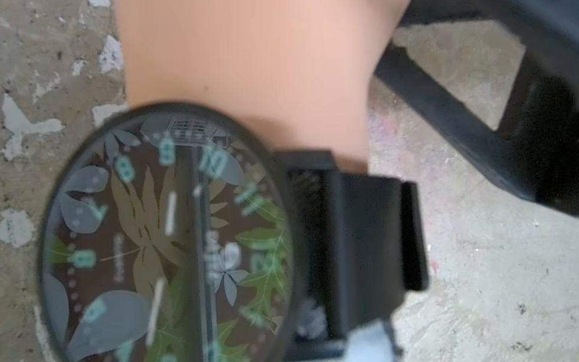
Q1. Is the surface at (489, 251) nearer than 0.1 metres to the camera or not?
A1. no

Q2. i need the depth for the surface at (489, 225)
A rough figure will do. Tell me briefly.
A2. The depth at the surface at (489, 225) is 0.25 metres.

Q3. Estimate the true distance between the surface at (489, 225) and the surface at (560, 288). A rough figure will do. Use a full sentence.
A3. The real-world distance between the surface at (489, 225) and the surface at (560, 288) is approximately 0.08 metres.

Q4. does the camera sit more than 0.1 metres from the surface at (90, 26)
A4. yes

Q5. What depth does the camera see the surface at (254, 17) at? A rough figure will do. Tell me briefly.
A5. The depth of the surface at (254, 17) is 0.06 metres.

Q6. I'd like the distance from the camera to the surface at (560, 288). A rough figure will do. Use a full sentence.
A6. The range from the camera to the surface at (560, 288) is 0.28 metres.

